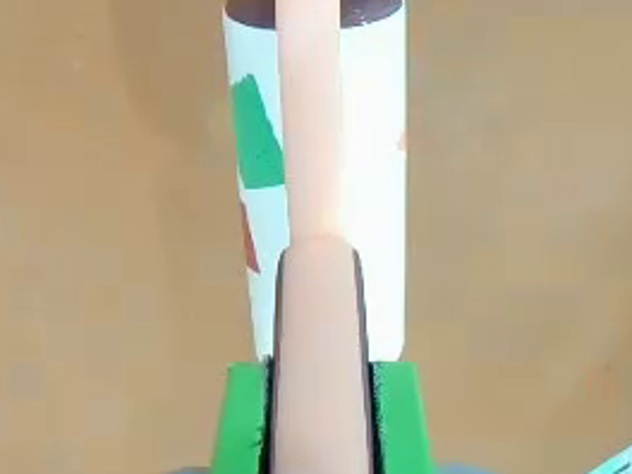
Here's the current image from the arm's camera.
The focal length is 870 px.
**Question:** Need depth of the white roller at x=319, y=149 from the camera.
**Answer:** 16.3 centimeters

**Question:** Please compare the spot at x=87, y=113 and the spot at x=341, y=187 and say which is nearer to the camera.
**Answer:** The spot at x=341, y=187

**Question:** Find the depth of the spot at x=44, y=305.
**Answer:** 31.5 centimeters

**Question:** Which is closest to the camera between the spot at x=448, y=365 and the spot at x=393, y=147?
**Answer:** The spot at x=393, y=147

